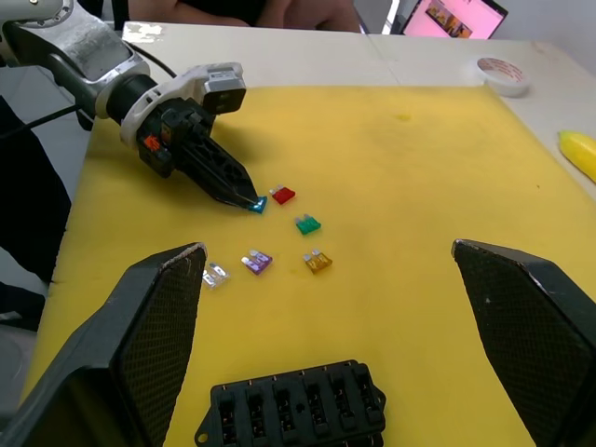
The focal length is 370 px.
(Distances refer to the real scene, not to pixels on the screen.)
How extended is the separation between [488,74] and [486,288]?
647mm

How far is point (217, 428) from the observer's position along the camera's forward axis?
0.200m

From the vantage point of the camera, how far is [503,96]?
61.2cm

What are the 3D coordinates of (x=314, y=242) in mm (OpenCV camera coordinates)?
(13, 20, 320)

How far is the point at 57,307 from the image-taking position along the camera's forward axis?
0.836 feet

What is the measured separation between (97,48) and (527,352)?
1.140 feet

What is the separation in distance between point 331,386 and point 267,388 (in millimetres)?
39

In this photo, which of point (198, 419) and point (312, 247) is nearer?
point (198, 419)

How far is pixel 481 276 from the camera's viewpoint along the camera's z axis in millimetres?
91

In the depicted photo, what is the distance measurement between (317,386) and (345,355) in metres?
0.041

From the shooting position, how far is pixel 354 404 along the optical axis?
0.709ft

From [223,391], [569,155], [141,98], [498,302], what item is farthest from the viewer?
[569,155]

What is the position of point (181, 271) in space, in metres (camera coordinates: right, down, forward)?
(-0.027, 0.012, 0.084)

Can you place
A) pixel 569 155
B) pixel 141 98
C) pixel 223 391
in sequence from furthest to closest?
1. pixel 569 155
2. pixel 141 98
3. pixel 223 391

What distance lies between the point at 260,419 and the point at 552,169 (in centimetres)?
46.7

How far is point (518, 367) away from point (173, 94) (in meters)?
0.304

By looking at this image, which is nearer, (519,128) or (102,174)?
(102,174)

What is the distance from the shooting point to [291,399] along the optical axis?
0.216 meters

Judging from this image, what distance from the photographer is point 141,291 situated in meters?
0.069

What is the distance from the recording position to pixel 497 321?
8.3cm

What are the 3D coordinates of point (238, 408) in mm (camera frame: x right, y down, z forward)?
(-35, 108, 208)

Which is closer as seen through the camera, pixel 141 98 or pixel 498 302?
pixel 498 302

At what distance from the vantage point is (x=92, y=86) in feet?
0.964
